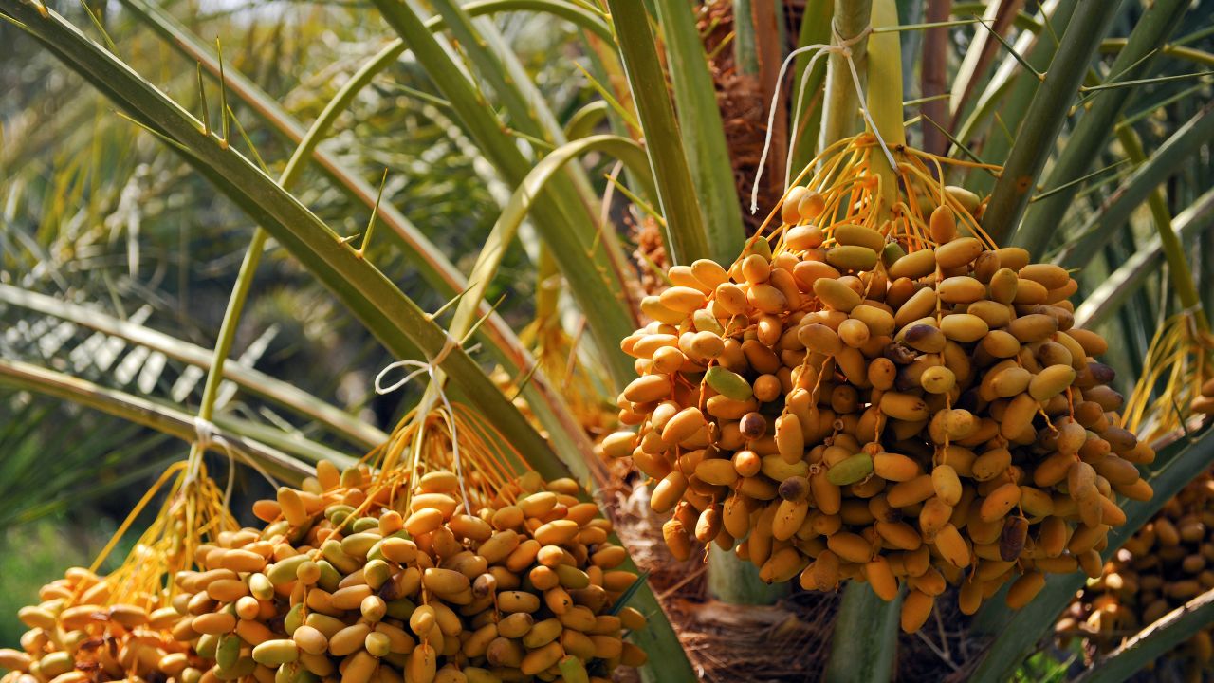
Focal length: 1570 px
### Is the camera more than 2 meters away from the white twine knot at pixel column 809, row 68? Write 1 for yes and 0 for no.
0

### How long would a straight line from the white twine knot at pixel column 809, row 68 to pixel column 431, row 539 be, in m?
0.399 meters or so.

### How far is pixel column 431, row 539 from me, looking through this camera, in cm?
It's 105.7 centimeters away.

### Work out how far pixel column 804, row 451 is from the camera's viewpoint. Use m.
Around 0.932 meters.

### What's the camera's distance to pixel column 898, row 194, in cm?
It's 99.1 centimeters away.

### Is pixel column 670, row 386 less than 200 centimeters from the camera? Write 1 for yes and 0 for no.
1

